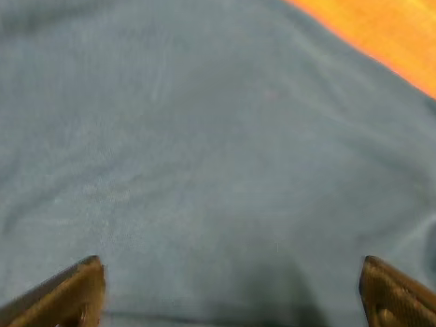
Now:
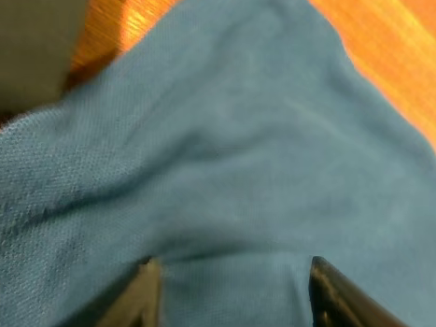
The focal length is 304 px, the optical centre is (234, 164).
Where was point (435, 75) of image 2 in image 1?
out of view
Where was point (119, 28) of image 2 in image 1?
out of view
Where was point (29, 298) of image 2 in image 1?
out of view
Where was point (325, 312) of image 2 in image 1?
on the gripper
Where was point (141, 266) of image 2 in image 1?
on the gripper
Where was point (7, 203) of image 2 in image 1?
out of view
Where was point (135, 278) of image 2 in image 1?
on the gripper
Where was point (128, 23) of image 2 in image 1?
out of view
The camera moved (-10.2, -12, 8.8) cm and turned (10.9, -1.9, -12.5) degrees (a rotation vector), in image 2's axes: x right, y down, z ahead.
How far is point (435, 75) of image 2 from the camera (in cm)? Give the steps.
Match in image 1: out of view, so can't triangulate
Depth ≈ 24.0 cm
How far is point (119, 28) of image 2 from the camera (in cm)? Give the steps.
Match in image 1: out of view, so can't triangulate
Depth ≈ 11.8 cm
